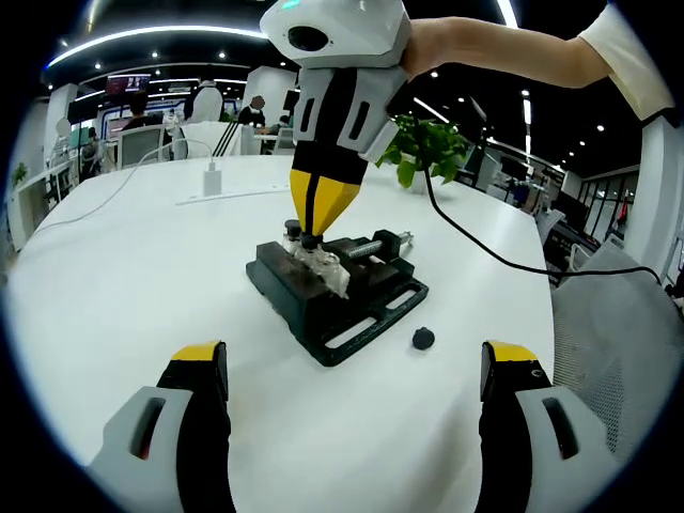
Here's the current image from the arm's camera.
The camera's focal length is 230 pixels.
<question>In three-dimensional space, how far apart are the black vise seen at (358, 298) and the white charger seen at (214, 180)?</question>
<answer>About 369 mm.</answer>
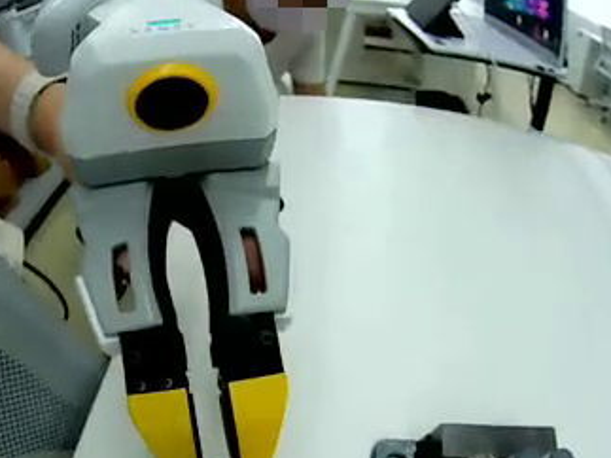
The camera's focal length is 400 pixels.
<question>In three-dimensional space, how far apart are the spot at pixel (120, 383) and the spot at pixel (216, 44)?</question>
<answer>About 226 mm.</answer>
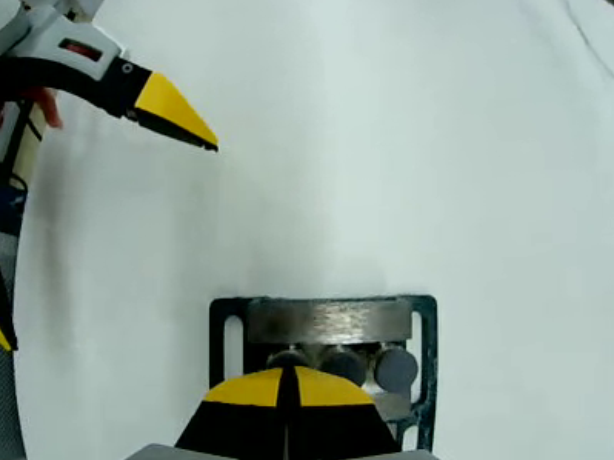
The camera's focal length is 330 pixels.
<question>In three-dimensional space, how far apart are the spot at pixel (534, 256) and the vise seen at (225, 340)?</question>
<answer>About 222 mm.</answer>
